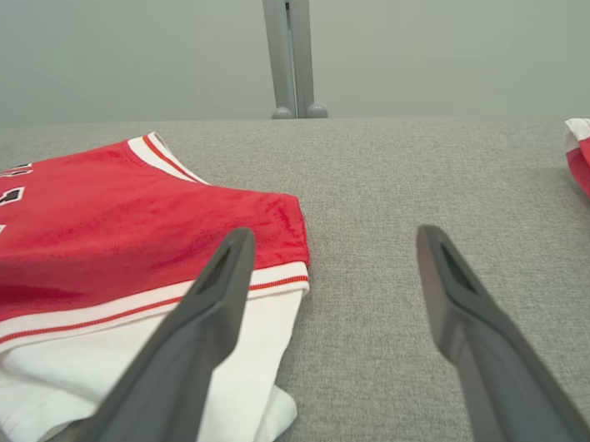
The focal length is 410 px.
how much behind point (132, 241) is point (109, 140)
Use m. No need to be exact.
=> 0.19 m
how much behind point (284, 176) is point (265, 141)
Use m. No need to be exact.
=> 0.05 m
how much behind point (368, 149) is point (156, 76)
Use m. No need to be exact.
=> 0.33 m
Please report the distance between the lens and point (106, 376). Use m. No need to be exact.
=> 0.17 m
